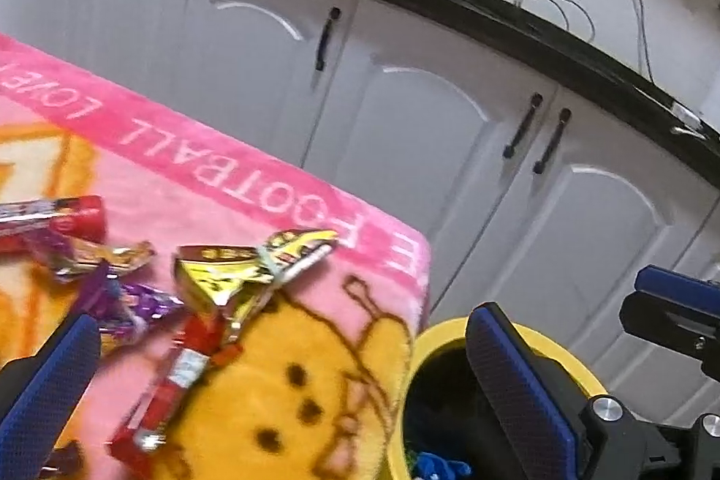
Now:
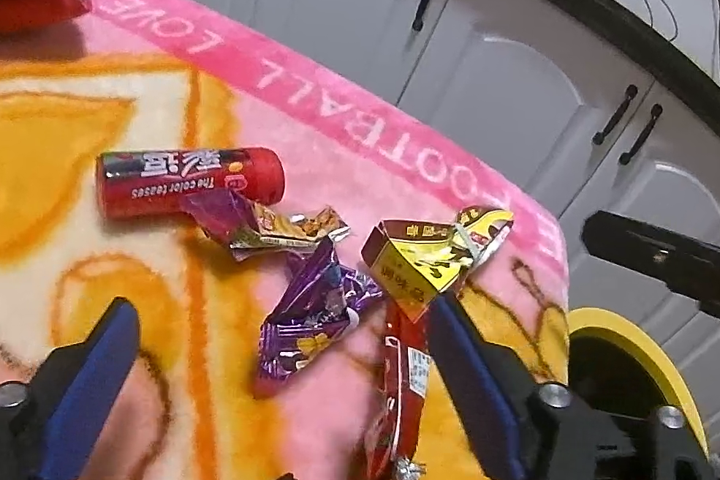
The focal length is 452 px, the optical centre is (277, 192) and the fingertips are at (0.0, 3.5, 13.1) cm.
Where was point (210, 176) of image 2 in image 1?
[45, 220]
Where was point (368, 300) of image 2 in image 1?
[167, 312]
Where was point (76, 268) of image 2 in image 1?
out of view
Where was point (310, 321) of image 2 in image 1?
[96, 325]
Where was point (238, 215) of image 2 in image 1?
[61, 249]
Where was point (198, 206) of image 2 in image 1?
[32, 243]
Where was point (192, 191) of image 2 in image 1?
[30, 232]
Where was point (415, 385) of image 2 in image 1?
[177, 378]
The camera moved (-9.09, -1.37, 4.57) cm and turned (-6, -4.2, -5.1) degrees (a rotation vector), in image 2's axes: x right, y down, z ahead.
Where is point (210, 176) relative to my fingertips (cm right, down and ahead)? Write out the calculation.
Same point in image 1: (45, 220)
Lens distortion: too large to triangulate
Depth by eye ≈ 21.0 cm
Right of the camera = (x - centre x) × depth / focal length = (210 - 277) × 21.0 / 452 = -3.1 cm
Down from the camera = (y - centre y) × depth / focal length = (176 - 192) × 21.0 / 452 = -0.7 cm
From the fingertips = (right, down, depth) - fingertips = (-3.1, -0.7, 21.0) - (0.0, 3.5, 13.1) = (-3.1, -4.2, 7.9) cm
Between the fingers? no
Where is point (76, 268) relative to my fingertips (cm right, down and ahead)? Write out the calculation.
Same point in image 1: out of view, so can't triangulate
Depth by eye ≈ 18.0 cm
Right of the camera ≈ -8.7 cm
Down from the camera ≈ 3.3 cm
From the fingertips = (right, down, depth) - fingertips = (-8.7, 3.3, 18.0) - (0.0, 3.5, 13.1) = (-8.7, -0.2, 4.9) cm
Between the fingers? no
